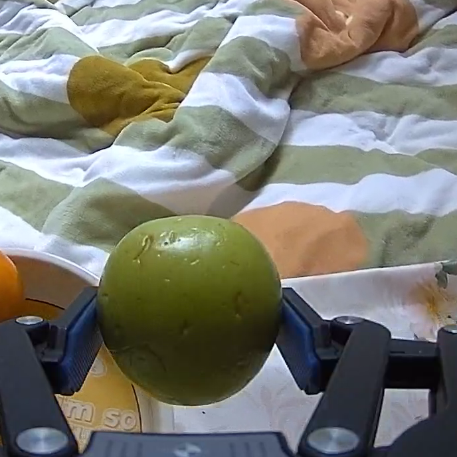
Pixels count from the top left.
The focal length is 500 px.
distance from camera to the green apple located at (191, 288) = 111 mm
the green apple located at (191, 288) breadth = 45 mm
